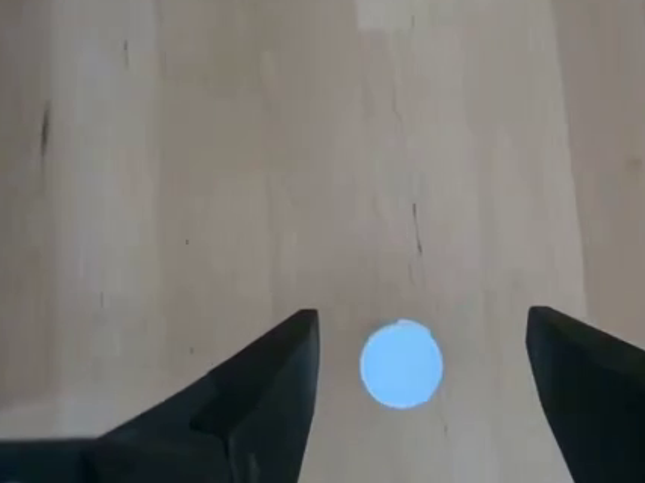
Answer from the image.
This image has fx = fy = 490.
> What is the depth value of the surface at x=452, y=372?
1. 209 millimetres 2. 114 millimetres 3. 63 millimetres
1
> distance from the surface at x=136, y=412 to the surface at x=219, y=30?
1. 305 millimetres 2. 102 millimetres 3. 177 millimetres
3
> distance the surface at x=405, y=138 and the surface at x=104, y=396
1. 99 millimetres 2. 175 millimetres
2
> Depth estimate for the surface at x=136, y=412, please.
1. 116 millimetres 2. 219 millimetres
2
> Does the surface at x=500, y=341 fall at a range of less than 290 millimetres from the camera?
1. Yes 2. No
1
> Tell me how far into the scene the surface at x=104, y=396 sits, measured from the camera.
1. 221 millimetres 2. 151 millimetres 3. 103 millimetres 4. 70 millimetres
1
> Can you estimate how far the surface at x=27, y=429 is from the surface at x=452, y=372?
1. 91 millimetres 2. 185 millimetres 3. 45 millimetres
2
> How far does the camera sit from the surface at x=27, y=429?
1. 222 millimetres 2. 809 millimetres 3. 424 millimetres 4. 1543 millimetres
1
